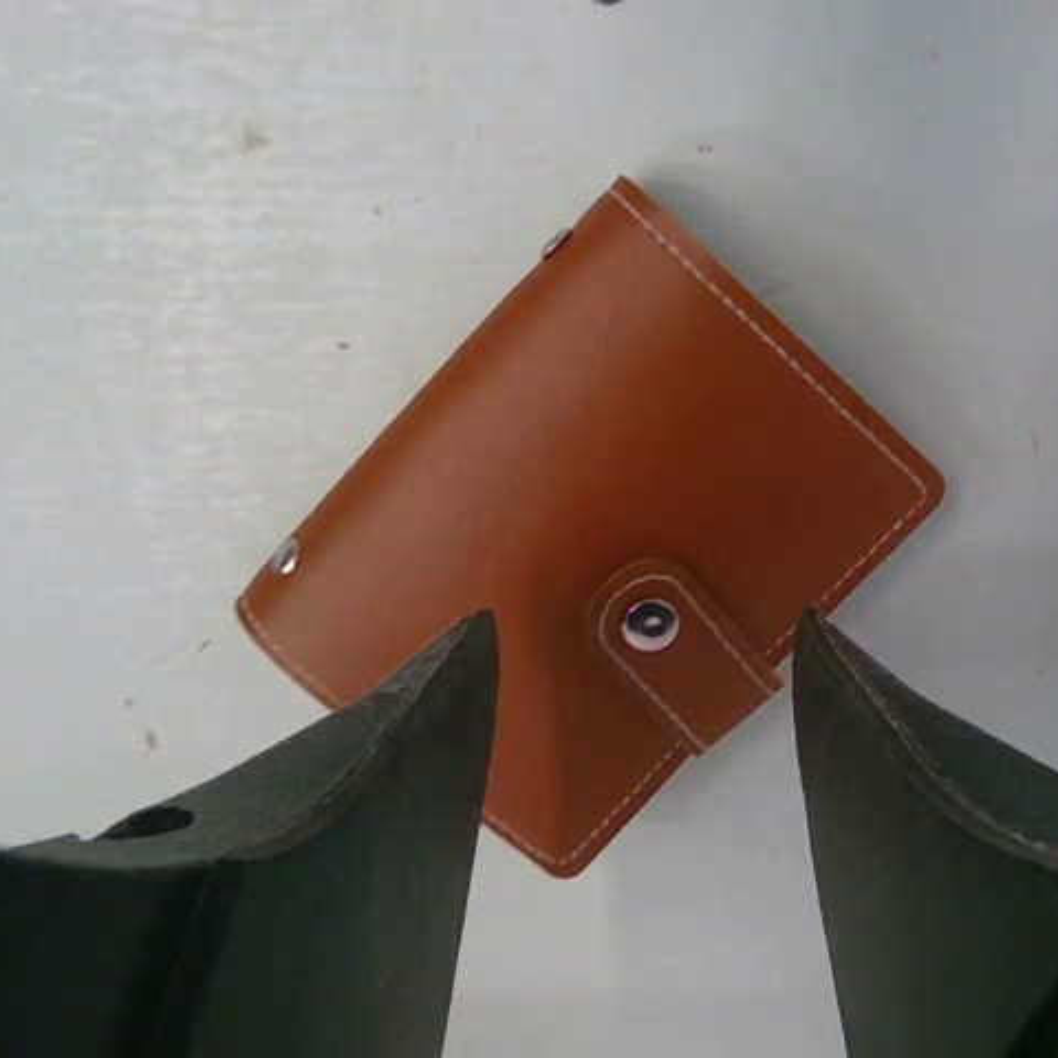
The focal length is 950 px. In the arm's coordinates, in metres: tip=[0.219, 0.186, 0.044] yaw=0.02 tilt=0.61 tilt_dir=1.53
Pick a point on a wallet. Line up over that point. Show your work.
Wallet: pixel (640, 486)
Where the gripper would land: (639, 606)
Error right in the picture ≈ 0.000 m
Error up in the picture ≈ 0.020 m
Picture right, in the arm's axes = (cos(yaw), sin(yaw)) = (cos(0.02), sin(0.02)) = (1.000, 0.020)
Picture up, in the arm's axes = (-sin(yaw), cos(yaw)) = (-0.020, 1.000)
Move = error right * picture right + error up * picture up = 0.000 * (1.000, 0.020) + 0.020 * (-0.020, 1.000) = (0.000, 0.020) m
Target = tip + move = (0.219, 0.186) + (0.000, 0.020) = (0.219, 0.206) m
Length of the move = sqrt(0.000^2 + 0.020^2) = 0.02000 m
Lined up already (within 0.02 m)? 0.02000 >= 0.02, so no
